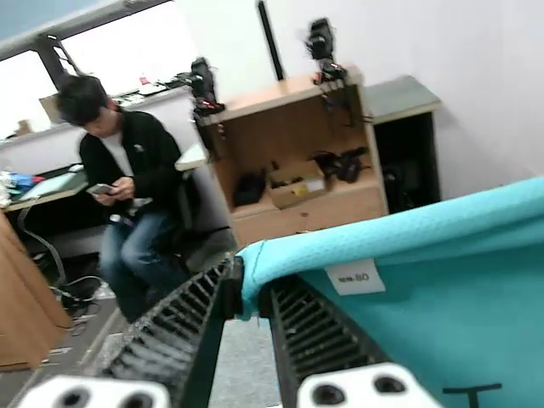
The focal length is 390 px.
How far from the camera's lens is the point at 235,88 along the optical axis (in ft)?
6.366

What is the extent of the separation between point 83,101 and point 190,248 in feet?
3.523

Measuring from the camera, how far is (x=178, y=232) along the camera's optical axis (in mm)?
1836

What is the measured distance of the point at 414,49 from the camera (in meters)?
1.700

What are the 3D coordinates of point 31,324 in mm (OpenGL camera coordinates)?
(-1087, -590, -1835)

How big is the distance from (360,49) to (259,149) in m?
0.650

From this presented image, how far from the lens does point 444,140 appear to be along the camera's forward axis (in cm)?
180.4

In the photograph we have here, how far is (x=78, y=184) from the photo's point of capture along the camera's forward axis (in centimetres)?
186.7

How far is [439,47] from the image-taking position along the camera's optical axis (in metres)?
1.638

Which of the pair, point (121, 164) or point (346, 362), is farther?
point (121, 164)

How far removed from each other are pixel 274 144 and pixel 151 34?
2.999ft

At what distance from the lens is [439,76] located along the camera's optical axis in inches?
66.68

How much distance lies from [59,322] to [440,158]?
205.6 cm

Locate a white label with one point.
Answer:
[356,277]

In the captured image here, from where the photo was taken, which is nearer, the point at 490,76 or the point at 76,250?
the point at 490,76

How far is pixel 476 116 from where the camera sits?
1680 mm

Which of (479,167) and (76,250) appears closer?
(479,167)

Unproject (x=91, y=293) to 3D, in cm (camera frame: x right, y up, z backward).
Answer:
(-97.8, -54.1, -223.1)
